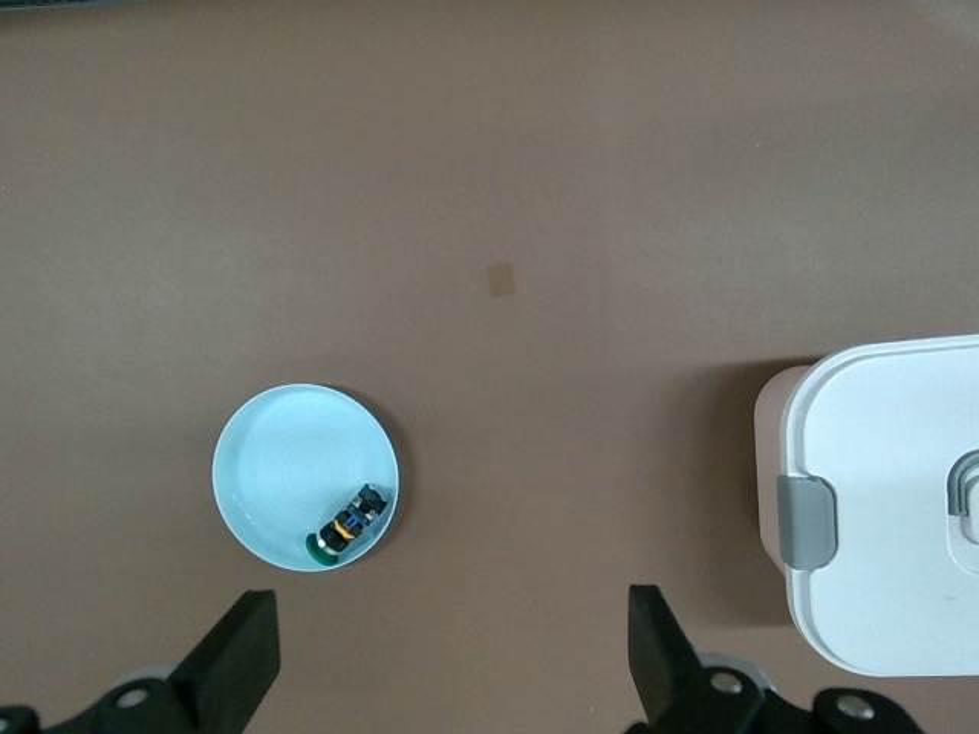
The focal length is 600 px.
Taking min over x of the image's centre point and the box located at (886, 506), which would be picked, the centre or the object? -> the centre
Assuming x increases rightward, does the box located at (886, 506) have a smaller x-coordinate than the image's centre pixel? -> no
